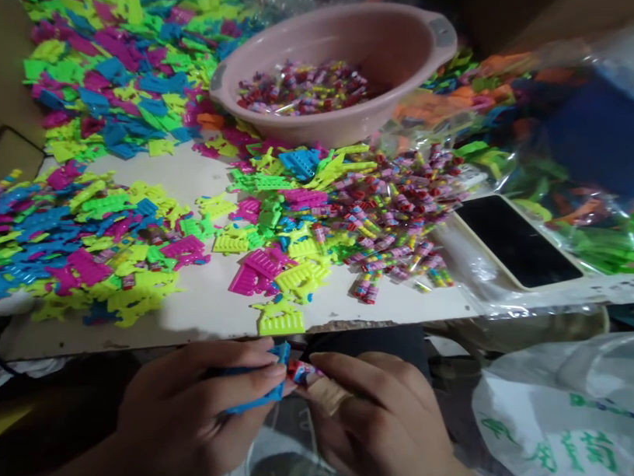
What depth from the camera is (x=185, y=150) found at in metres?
0.45

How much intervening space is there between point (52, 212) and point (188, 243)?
0.17 metres

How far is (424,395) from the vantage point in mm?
141

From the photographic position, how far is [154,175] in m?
0.41

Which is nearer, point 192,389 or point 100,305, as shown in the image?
point 192,389

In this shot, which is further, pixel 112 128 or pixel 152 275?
pixel 112 128

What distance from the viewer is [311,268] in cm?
34.0

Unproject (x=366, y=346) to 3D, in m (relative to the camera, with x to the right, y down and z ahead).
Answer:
(0.073, 0.223, 0.402)

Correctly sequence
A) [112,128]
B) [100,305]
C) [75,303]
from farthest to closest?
[112,128] → [100,305] → [75,303]

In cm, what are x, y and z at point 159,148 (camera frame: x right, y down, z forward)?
(-31.6, -24.1, 43.9)

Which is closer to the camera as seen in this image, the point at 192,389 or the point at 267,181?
the point at 192,389

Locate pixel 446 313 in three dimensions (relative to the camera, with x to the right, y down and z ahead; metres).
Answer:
(0.157, 0.127, 0.346)

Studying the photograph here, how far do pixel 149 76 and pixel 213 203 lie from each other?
0.43 meters

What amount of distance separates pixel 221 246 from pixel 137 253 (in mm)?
114

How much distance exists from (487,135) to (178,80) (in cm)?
60.9

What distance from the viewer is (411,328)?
390 mm

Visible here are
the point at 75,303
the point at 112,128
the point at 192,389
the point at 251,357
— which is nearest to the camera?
the point at 192,389

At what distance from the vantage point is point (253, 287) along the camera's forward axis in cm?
31.9

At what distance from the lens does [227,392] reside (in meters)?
0.11

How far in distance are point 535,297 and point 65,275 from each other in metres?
0.56

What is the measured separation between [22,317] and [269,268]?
0.34 m

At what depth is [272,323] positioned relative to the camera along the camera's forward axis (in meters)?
0.30

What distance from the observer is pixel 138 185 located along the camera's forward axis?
15.01 inches
